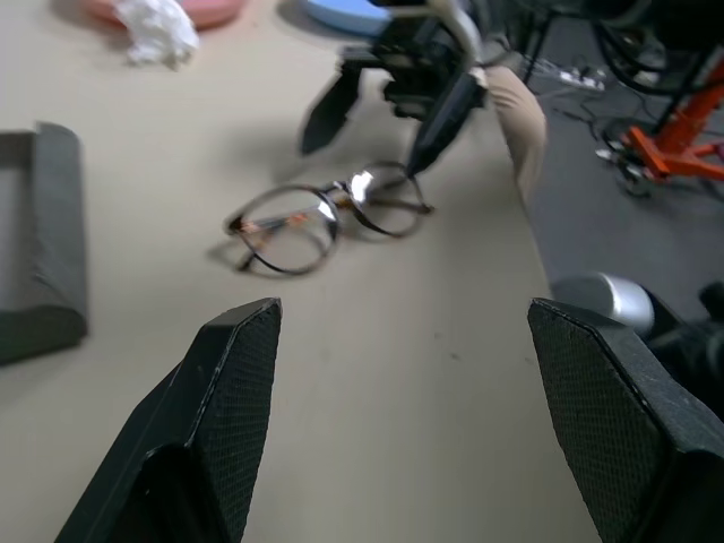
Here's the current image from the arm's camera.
[request] depth of pixel (353, 246)
Report lengths in inches.
[reply] About 10 inches
[request] Which is farther out, pixel (695, 413) or pixel (684, 375)?
[reply] Pixel (684, 375)
[request] What's the distance from my viewpoint to pixel (312, 286)? Report lengths in inches.
[reply] About 9 inches
[request] Estimate the true distance between pixel (353, 246) and pixel (13, 170). Report lengths in inches.
[reply] About 8 inches
[request] Which is closest to the camera between pixel (652, 342) and pixel (13, 170)?
[reply] Pixel (13, 170)
[request] what is distance between pixel (695, 413) and pixel (397, 203)
Report lengths in inches.
[reply] About 9 inches
